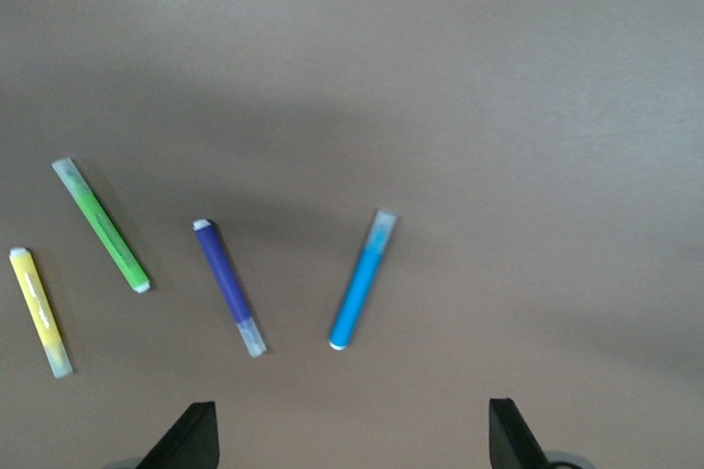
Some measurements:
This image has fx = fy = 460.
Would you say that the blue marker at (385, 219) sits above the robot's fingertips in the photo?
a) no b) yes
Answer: b
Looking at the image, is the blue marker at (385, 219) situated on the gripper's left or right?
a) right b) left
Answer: a
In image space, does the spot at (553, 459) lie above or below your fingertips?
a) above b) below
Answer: b
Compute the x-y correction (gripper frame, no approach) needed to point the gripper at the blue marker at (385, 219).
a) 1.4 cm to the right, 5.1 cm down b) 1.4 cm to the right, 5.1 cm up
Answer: b
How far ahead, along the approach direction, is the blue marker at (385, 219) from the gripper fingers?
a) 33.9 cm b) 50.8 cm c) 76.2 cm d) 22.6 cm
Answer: d
